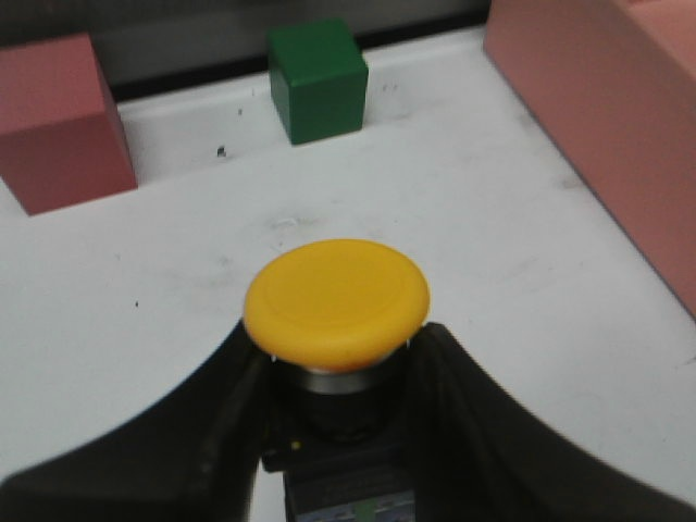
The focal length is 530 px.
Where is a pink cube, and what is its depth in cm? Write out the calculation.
Position in the image: (63, 149)
Edge pixels: (33, 44), (74, 203)
Apparent size = √((74 - 33)² + (203 - 44)²) = 164 px
Actual size ≈ 8.6 cm
Depth = focal length · actual size / apparent size = 530 · 8.6 / 164 = 27.8 cm
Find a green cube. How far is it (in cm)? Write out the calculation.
Position in the image: (318, 67)
Edge pixels: (308, 23), (330, 135)
Apparent size = √((330 - 308)² + (135 - 23)²) = 114 px
Actual size ≈ 6.8 cm
Depth = focal length · actual size / apparent size = 530 · 6.8 / 114 = 31.6 cm
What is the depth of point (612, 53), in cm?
27.9
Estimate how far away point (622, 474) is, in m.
0.068
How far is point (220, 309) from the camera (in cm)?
27.6
